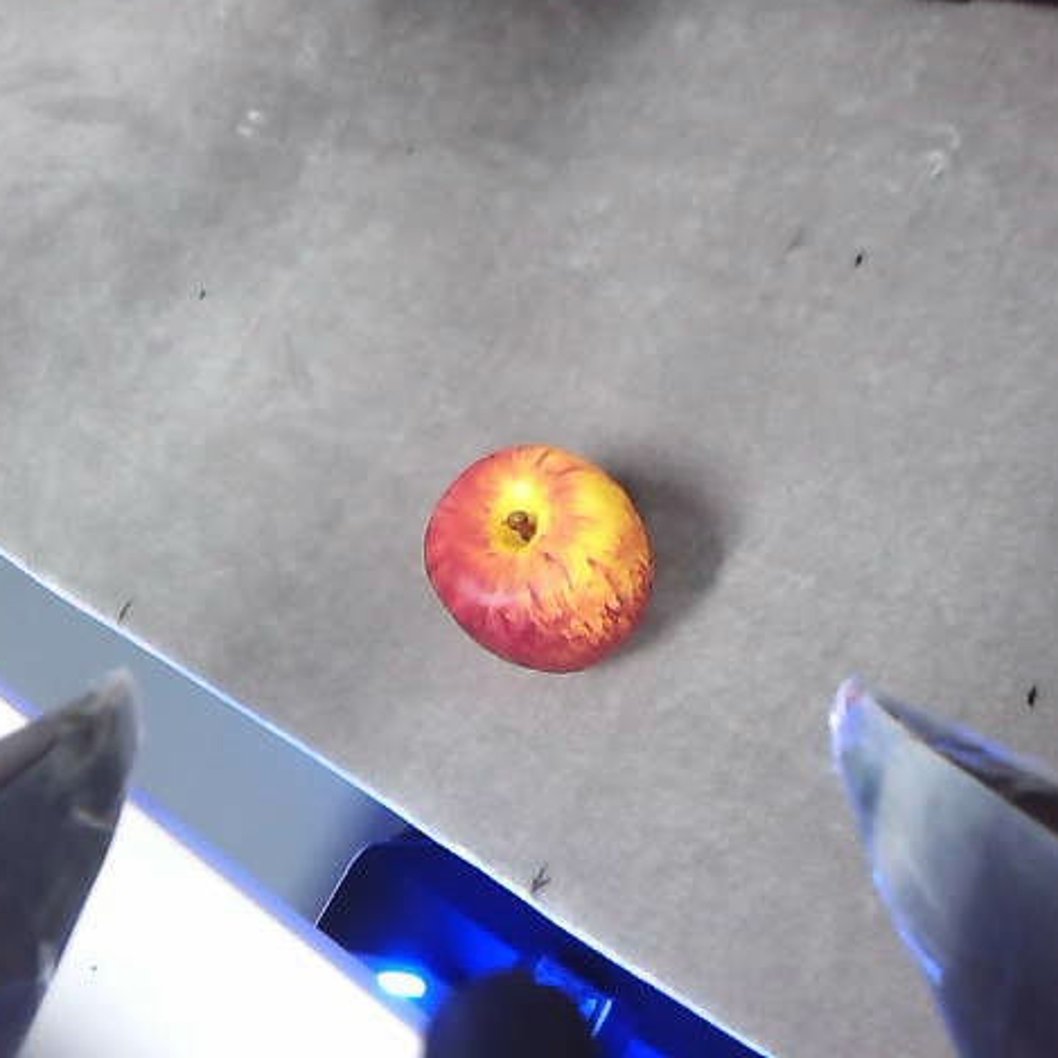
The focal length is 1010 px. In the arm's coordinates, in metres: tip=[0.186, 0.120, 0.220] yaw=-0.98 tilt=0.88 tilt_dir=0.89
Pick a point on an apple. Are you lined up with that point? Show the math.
Apple: pixel (538, 549)
Where the gripper would land if it went straight down: (716, 886)
Error right in the image ≈ -0.037 m
Error up in the image ≈ 0.091 m
Image right, in the arm's axes = (cos(yaw), sin(yaw)) = (cos(-0.98), sin(-0.98)) = (0.557, -0.830)
Image up, in the arm's axes = (-sin(yaw), cos(yaw)) = (0.830, 0.557)
Move = error right × image right + error up × image up = -0.037 × (0.557, -0.830) + 0.091 × (0.830, 0.557) = (0.055, 0.081) m
Goal = tip + move = (0.186, 0.120) + (0.055, 0.081) = (0.241, 0.201) m
Distance to move = √(0.055² + 0.081²) = 0.098 m
Lined up (within 0.02 m)? 0.098 ≥ 0.02, so no
